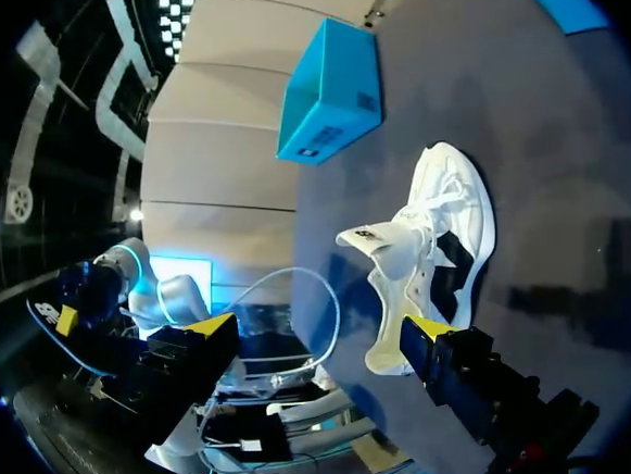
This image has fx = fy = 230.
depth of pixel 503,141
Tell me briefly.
The estimated depth of pixel 503,141 from the camera is 18.5 centimeters.
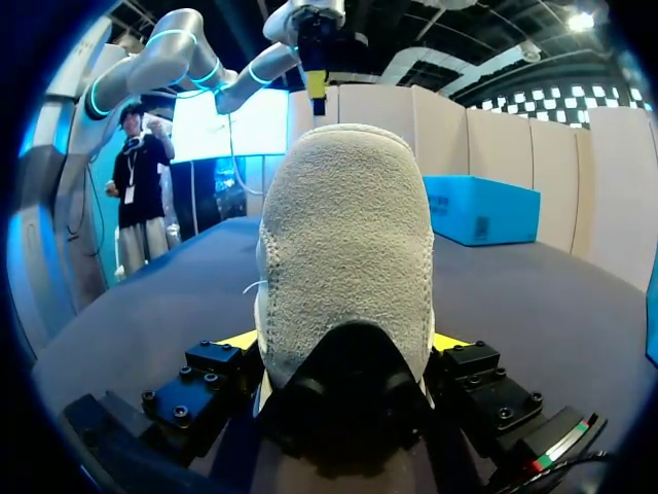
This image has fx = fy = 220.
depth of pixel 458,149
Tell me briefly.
The estimated depth of pixel 458,149 from the camera is 179.6 centimeters.
